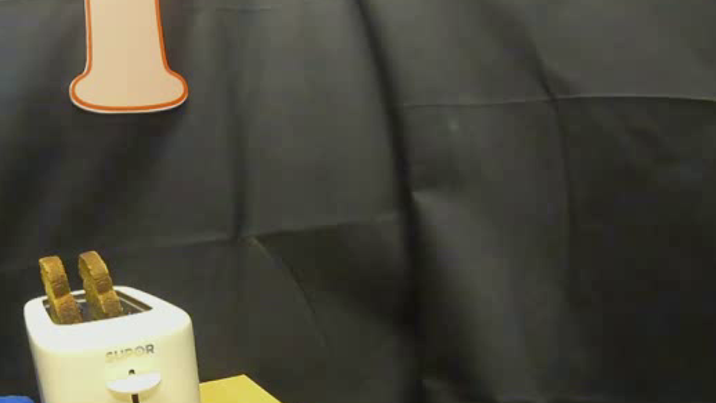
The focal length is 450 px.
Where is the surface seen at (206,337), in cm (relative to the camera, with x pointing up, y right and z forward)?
(-20.1, -18.9, 52.3)

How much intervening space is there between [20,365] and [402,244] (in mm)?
487

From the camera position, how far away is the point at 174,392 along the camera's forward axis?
0.269m

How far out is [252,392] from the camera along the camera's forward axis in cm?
47.9

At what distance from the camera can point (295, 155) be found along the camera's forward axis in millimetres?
589

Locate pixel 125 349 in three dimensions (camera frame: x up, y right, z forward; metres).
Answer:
(-0.112, -0.149, 0.246)

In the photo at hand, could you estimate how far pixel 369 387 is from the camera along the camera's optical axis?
546 mm

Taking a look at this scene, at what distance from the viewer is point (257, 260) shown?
0.572m

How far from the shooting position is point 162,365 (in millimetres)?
264

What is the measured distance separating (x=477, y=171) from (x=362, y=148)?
6.11 inches

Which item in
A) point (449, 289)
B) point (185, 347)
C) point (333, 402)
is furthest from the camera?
point (333, 402)

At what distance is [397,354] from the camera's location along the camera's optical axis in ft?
1.769

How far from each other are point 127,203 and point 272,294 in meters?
0.233

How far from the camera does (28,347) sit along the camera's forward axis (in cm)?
36.8

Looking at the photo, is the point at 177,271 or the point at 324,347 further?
the point at 324,347

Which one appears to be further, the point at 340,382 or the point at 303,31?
the point at 303,31

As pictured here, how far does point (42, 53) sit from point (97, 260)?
0.319m

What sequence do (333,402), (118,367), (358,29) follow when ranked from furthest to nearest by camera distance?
(358,29)
(333,402)
(118,367)

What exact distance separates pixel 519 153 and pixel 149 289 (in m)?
0.473

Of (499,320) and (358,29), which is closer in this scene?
(499,320)

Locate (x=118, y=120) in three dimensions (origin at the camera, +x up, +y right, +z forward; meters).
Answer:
(0.121, -0.280, 0.476)

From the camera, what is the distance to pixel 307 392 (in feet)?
1.827

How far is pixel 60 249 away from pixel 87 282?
13.3 centimetres
